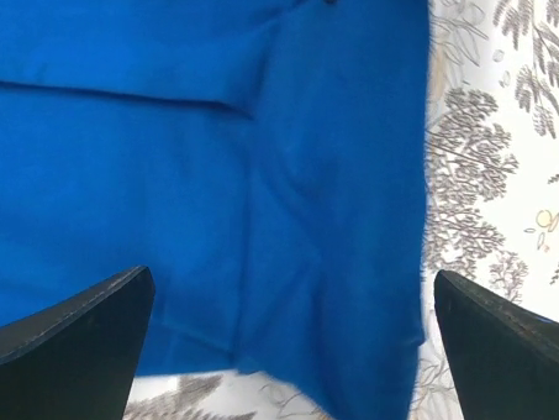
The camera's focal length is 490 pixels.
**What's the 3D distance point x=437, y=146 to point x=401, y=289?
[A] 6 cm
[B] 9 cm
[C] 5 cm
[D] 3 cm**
A

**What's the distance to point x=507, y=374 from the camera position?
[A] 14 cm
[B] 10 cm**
B

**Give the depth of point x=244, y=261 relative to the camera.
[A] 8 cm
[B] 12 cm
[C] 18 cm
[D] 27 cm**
C

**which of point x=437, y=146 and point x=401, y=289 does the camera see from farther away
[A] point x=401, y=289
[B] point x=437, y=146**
B

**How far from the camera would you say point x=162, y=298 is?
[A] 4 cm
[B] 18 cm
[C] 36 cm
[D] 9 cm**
B

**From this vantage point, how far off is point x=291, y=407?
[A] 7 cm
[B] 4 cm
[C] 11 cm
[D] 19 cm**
D

